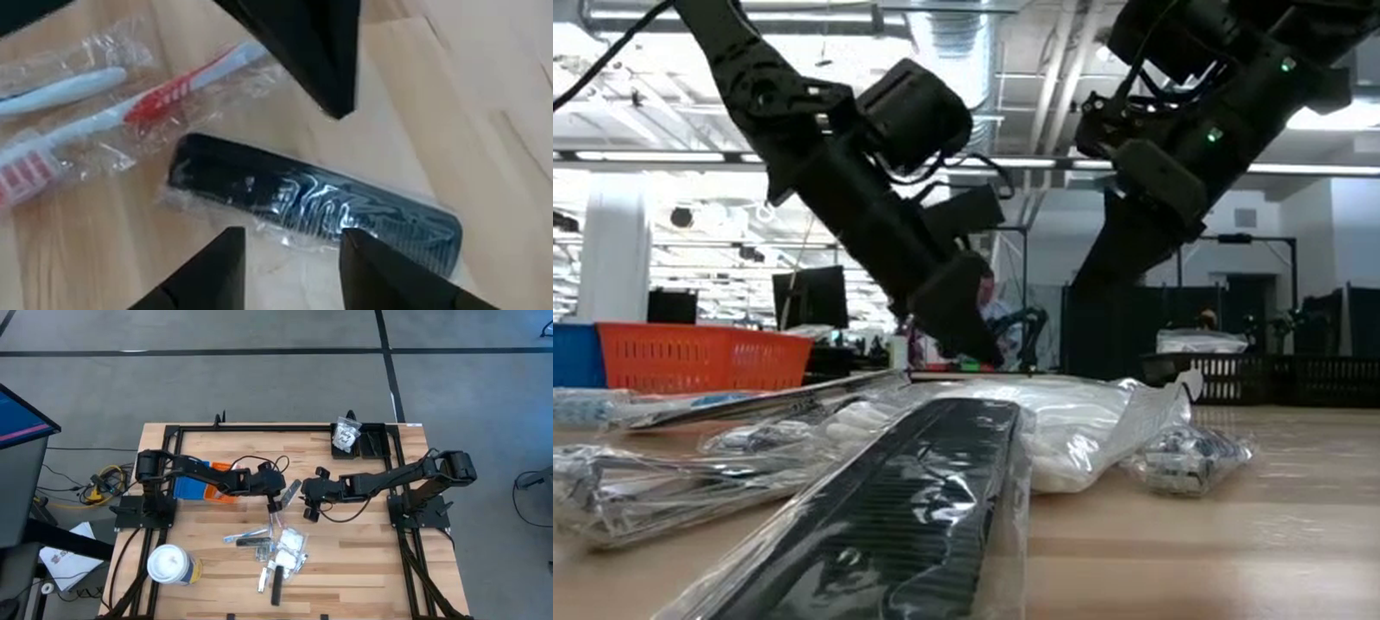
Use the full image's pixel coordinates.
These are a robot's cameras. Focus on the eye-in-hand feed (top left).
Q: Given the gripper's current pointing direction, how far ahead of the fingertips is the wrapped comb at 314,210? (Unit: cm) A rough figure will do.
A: 9
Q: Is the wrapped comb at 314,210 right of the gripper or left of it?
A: right
